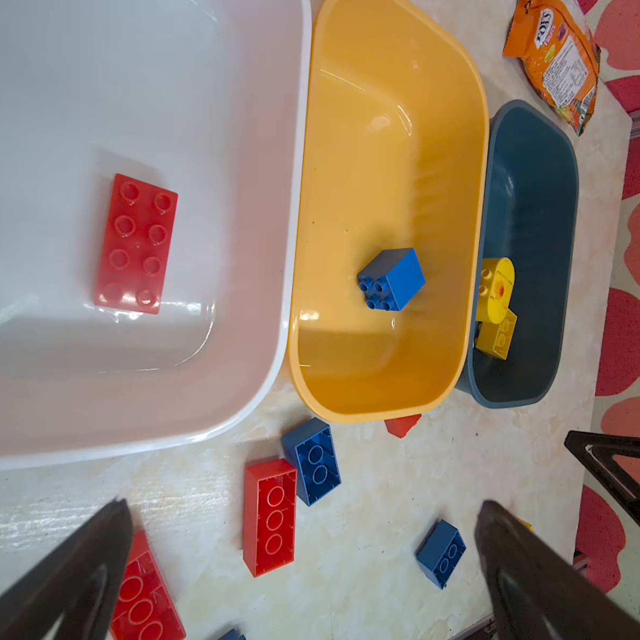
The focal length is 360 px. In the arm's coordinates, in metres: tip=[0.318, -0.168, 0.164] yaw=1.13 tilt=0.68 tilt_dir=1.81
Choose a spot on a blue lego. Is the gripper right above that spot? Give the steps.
Blue lego: at (390, 278)
Spot straight below the gripper: (190, 411)
Error right in the image ≈ 0.156 m
Error up in the image ≈ 0.065 m
Image right, in the arm's axes = (cos(yaw), sin(yaw)) = (cos(1.13), sin(1.13)) = (0.427, 0.904)
Image up, in the arm's axes = (-sin(yaw), cos(yaw)) = (-0.904, 0.427)
Move = error right × image right + error up × image up = 0.156 × (0.427, 0.904) + 0.065 × (-0.904, 0.427) = (0.008, 0.169) m
New position = tip + move = (0.318, -0.168) + (0.008, 0.169) = (0.326, 0.001) m
Length of the move = √(0.008² + 0.169²) = 0.169 m
Lined up (within 0.02 m)? 0.169 ≥ 0.02, so no
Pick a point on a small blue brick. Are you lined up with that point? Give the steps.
Small blue brick: at (439, 554)
Spot straight below the gripper: (190, 411)
Error right in the image ≈ 0.252 m
Error up in the image ≈ -0.190 m
Image right, in the arm's axes = (cos(yaw), sin(yaw)) = (cos(1.13), sin(1.13)) = (0.427, 0.904)
Image up, in the arm's axes = (-sin(yaw), cos(yaw)) = (-0.904, 0.427)
Move = error right × image right + error up × image up = 0.252 × (0.427, 0.904) + (-0.190) × (-0.904, 0.427) = (0.279, 0.147) m
New position = tip + move = (0.318, -0.168) + (0.279, 0.147) = (0.597, -0.021) m
Length of the move = √(0.279² + 0.147²) = 0.315 m
Lined up (within 0.02 m)? 0.315 ≥ 0.02, so no
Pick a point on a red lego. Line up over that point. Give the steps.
Red lego: at (141, 212)
Spot straight below the gripper: (190, 411)
Error right in the image ≈ -0.016 m
Error up in the image ≈ 0.095 m
Image right, in the arm's axes = (cos(yaw), sin(yaw)) = (cos(1.13), sin(1.13)) = (0.427, 0.904)
Image up, in the arm's axes = (-sin(yaw), cos(yaw)) = (-0.904, 0.427)
Move = error right × image right + error up × image up = -0.016 × (0.427, 0.904) + 0.095 × (-0.904, 0.427) = (-0.093, 0.026) m
New position = tip + move = (0.318, -0.168) + (-0.093, 0.026) = (0.225, -0.142) m
Length of the move = √((-0.093)² + 0.026²) = 0.097 m
Lined up before moving (within 0.02 m)? 0.097 ≥ 0.02, so no
